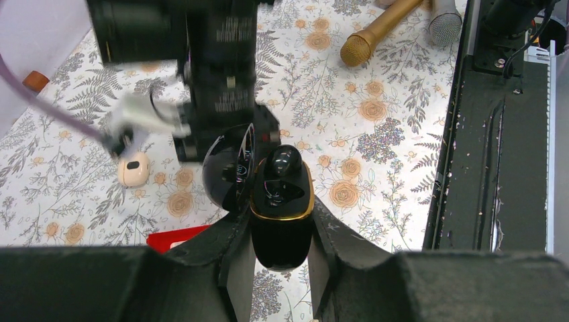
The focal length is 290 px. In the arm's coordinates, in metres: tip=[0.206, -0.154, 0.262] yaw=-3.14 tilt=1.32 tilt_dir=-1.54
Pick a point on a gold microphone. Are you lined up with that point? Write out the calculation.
Gold microphone: at (360, 45)
Spot straight below the gripper: (281, 200)
Gap right in the picture ~ 0.097 m
Gap up in the picture ~ 0.316 m
Picture right, in the arm's axes = (cos(yaw), sin(yaw)) = (cos(-3.14), sin(-3.14)) = (-1.000, -0.002)
Picture up, in the arm's axes = (-sin(yaw), cos(yaw)) = (0.002, -1.000)
Move = gap right * picture right + gap up * picture up = 0.097 * (-1.000, -0.002) + 0.316 * (0.002, -1.000) = (-0.096, -0.316) m
New position = tip + move = (0.206, -0.154) + (-0.096, -0.316) = (0.110, -0.470) m
Length of the move = sqrt((-0.096)**2 + (-0.316)**2) = 0.330 m
Lined up (within 0.02 m)? 0.330 >= 0.02, so no
